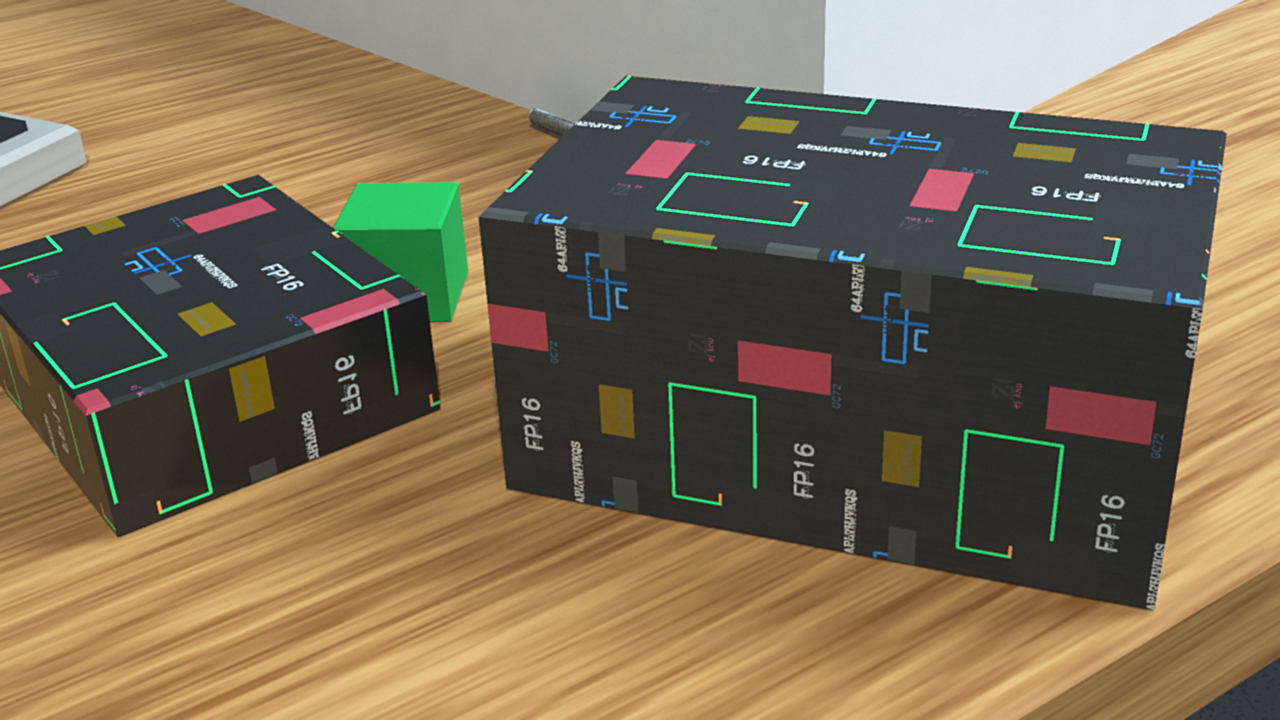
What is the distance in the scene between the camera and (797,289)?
0.26 m

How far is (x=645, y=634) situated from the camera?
10.57 inches

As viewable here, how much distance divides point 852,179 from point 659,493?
0.223ft

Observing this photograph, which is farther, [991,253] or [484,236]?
[484,236]

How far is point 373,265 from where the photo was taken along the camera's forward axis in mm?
330

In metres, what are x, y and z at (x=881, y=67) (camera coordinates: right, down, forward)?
(0.062, -0.076, 0.406)

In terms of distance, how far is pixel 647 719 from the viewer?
25.1cm

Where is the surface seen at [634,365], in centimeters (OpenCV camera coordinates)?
(-0.1, 0.1, 28.1)

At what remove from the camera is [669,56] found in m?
0.43

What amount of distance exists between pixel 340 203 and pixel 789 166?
177mm

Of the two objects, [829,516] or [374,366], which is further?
[374,366]

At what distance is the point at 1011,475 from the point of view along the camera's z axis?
264 millimetres

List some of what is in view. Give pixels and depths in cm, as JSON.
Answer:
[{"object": "block", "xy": [413, 236], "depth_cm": 35.5}]

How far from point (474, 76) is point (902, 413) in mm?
269

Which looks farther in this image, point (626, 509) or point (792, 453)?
point (626, 509)

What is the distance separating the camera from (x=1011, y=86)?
17.89 inches

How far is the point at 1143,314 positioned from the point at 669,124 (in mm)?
105

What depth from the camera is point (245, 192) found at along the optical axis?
0.36m
